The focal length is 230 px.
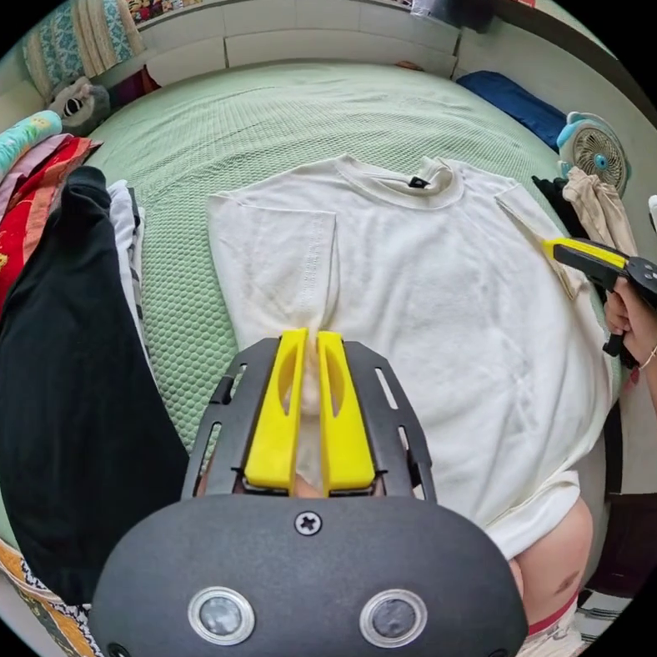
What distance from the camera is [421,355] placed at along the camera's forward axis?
191 millimetres

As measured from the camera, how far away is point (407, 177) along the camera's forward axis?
262mm

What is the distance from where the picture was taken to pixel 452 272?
0.728ft

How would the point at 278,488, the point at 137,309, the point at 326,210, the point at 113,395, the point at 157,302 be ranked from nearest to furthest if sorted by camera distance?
1. the point at 278,488
2. the point at 113,395
3. the point at 137,309
4. the point at 157,302
5. the point at 326,210

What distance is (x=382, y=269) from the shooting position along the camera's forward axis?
0.213m

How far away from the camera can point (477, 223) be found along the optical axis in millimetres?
252

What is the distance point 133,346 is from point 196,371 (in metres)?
0.054

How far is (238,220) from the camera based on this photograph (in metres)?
0.215

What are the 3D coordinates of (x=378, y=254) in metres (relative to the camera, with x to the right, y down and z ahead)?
(0.048, -0.071, 0.218)

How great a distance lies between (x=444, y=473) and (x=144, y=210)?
1.401 feet

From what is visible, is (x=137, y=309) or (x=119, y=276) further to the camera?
(x=137, y=309)

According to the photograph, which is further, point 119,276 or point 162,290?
point 162,290

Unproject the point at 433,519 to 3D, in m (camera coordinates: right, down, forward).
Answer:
(0.027, 0.047, 0.043)

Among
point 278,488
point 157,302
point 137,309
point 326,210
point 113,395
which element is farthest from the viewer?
point 326,210

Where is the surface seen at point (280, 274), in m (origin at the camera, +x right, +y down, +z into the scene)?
(-0.041, -0.047, 0.198)

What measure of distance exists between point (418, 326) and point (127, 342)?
0.227 metres

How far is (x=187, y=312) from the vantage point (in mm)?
178

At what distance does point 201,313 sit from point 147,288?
0.239 ft

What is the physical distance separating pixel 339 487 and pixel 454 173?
15.69 inches

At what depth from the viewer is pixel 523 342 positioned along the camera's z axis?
0.202 metres

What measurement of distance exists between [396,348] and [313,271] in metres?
0.097

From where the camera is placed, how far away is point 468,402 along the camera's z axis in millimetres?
178
